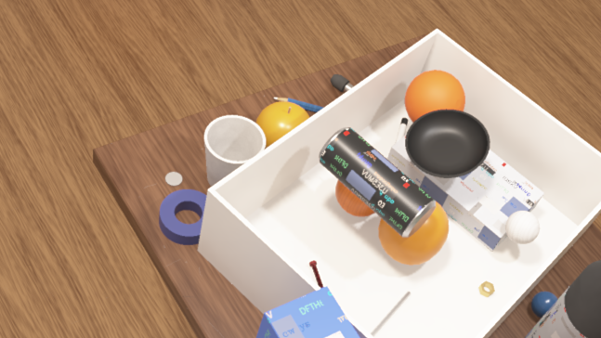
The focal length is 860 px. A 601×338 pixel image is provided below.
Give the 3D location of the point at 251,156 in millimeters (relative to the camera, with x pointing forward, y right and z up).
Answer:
(1035, -59, 15)

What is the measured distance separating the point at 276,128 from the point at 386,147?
0.553 feet

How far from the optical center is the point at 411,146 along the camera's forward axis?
1026mm

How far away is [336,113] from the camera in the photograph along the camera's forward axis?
1.016 meters

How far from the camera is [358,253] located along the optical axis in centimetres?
101.6

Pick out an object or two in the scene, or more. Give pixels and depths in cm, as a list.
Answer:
- cup [230,145]: 104.2 cm
- ball [522,227]: 99.8 cm
- bottle [597,313]: 80.1 cm

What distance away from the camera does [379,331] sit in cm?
95.9

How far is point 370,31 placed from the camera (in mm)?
2607

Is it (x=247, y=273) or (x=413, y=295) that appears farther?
(x=413, y=295)

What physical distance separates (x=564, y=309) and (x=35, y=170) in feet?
5.051

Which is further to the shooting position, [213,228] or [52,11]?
[52,11]

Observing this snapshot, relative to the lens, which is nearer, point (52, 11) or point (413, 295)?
point (413, 295)

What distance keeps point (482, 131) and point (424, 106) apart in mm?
77

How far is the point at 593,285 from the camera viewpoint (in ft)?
2.646

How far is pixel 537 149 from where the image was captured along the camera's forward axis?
1.085 meters

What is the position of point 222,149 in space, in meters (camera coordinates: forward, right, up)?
(1.043, -0.094, 0.024)

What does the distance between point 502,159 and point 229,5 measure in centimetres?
157.4

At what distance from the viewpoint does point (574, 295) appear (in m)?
0.829
